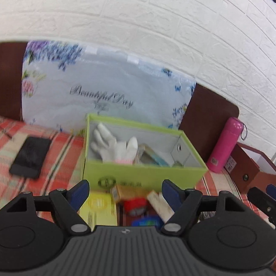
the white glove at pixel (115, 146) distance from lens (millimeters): 365
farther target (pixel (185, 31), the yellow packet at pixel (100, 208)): pixel (185, 31)
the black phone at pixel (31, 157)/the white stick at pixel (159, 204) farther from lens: black phone
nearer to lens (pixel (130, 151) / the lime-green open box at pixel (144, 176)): lime-green open box at pixel (144, 176)
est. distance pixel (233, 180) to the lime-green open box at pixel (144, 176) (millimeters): 396
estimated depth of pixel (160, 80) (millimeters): 393
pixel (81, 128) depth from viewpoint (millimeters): 442
